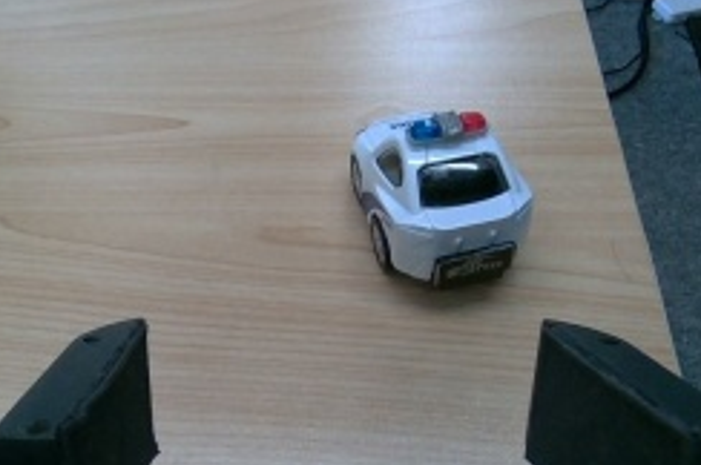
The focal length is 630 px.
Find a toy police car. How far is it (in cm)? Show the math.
Position in the image: (438, 182)
Endpoints: (429, 114), (456, 279)
Size in pixels = sqrt((456 - 429)^2 + (279 - 114)^2) = 167 px
Actual size ≈ 4.4 cm
Depth = focal length * actual size / size in pixels = 630 * 4.4 / 167 = 16.6 cm
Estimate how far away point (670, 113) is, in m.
1.092
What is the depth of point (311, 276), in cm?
18.7
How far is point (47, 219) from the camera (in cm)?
21.0
